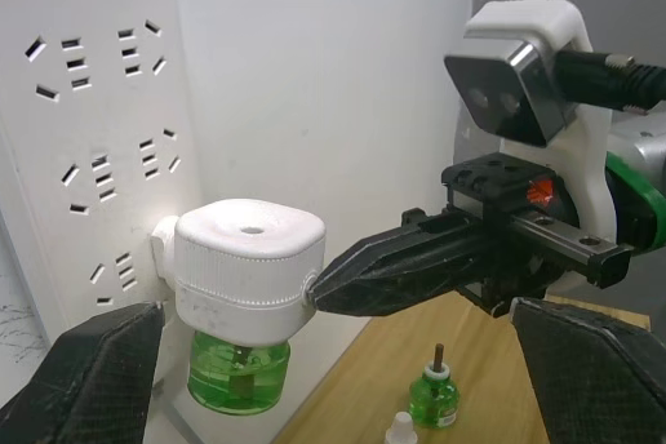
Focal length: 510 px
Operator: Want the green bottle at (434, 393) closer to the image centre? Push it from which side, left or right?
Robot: right
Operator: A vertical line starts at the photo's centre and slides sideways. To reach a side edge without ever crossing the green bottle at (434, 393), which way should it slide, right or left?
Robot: left
